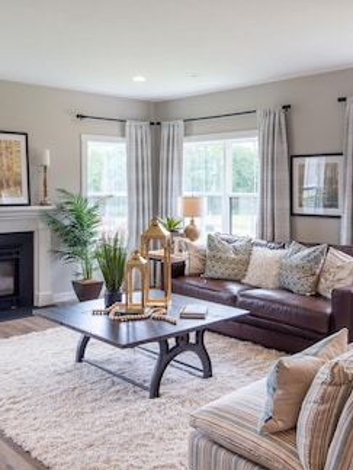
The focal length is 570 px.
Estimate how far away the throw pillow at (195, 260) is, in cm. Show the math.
Edge pixels: (195, 242), (195, 275)
Physical size ≈ 36.9 cm
Size in the image = 275 − 242 = 33 px
Distance from the camera = focal length × physical size ÷ size in the image = 570 × 36.9 ÷ 33 = 637.4 cm
